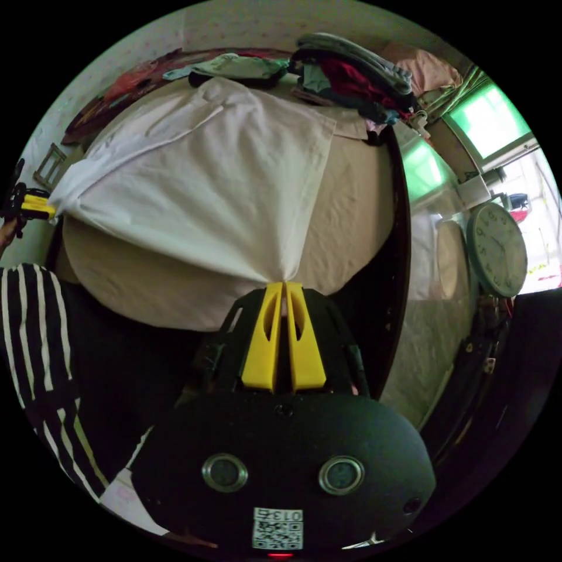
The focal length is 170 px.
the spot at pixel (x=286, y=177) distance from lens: 24.3 cm
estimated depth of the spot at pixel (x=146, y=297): 19.3 cm
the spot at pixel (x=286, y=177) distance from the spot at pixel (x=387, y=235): 22.5 cm
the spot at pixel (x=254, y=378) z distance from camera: 6.0 cm
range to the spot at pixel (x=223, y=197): 22.0 cm
